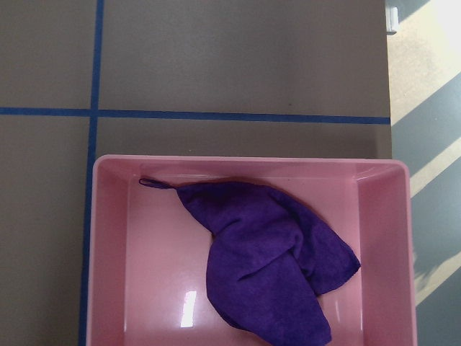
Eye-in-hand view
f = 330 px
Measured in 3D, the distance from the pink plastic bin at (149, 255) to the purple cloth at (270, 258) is 15.4 cm.
